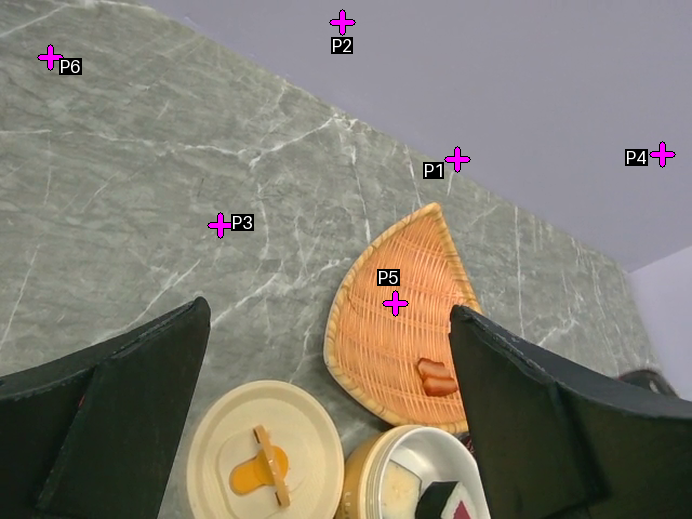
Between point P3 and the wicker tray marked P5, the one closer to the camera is point P3.
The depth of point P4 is 0.624 m.
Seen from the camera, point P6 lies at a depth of 0.355 m.
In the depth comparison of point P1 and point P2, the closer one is point P2.
